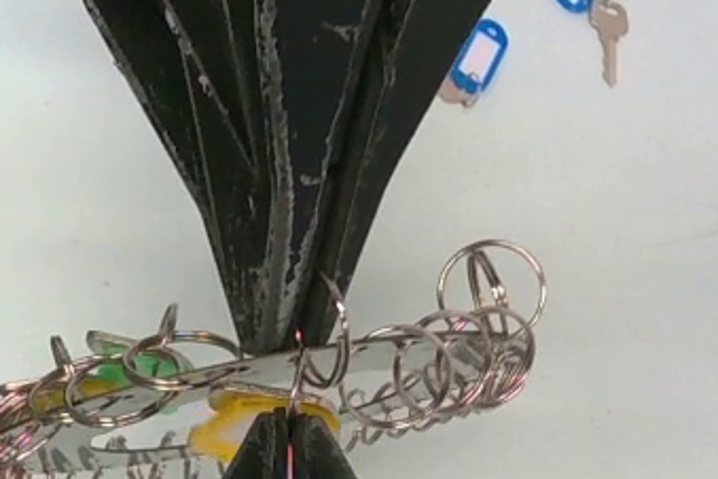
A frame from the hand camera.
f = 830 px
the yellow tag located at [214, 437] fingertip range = 1.7 centimetres
